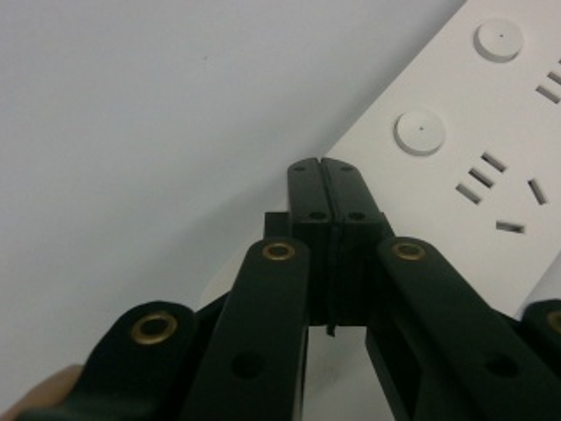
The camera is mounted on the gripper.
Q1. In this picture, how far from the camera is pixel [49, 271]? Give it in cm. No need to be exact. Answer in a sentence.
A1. The distance from the camera to pixel [49, 271] is 14 cm.

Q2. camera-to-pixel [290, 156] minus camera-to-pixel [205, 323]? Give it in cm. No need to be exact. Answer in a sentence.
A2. Taking pixel [205, 323] as the reference, pixel [290, 156] is farther away by 8 cm.

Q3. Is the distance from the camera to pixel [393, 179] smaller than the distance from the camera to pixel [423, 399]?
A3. Nope

